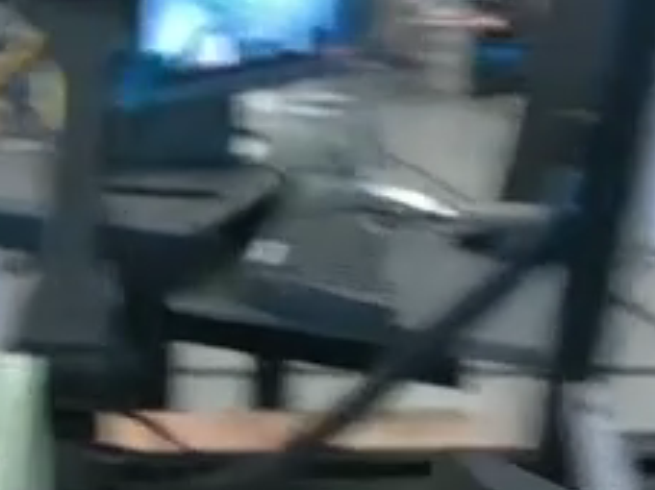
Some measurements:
I'm trying to figure out if the point at (168, 335) or the point at (122, 151) is closer to the camera. Which?
Should be the point at (168, 335).
Give me the range from the camera to the point at (177, 281). A rough figure will do.
That's 97 centimeters.
I want the one farther from the camera, the point at (154, 76) or the point at (266, 428).
My answer is the point at (154, 76).
Is the point at (442, 286) nearer the camera than the point at (53, 168), or is it the reverse?
The point at (53, 168).
